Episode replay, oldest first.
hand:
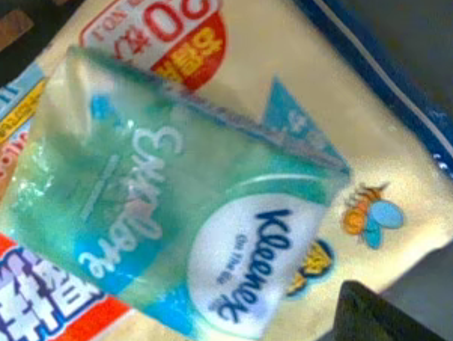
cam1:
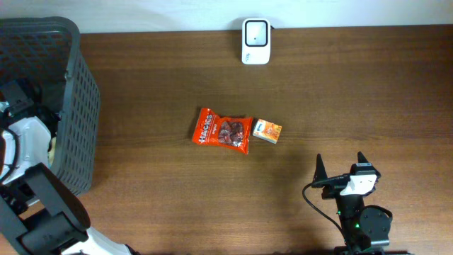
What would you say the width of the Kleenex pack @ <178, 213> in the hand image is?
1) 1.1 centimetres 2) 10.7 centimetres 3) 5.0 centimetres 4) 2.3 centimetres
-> 3
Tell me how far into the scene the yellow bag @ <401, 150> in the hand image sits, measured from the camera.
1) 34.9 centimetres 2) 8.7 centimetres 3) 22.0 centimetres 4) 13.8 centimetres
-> 4
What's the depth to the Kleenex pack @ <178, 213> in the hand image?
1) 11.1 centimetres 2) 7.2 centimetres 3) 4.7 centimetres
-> 1
